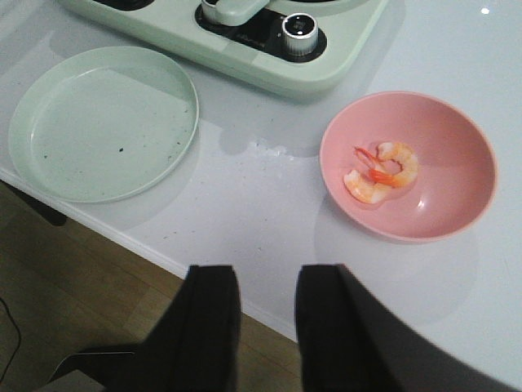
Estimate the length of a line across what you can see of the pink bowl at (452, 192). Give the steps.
Physical span ≈ 13.0 cm
Edge pixels: (323, 137), (492, 194)
Apparent span = √((492 - 323)² + (194 - 137)²) = 178 px
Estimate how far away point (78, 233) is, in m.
1.206
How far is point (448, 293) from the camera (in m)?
0.322
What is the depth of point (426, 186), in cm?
35.1
